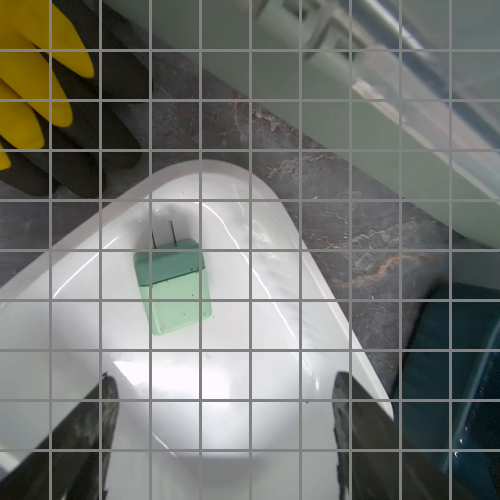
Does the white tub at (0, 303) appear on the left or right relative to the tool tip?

left

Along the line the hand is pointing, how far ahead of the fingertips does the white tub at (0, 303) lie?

about 2.2 cm

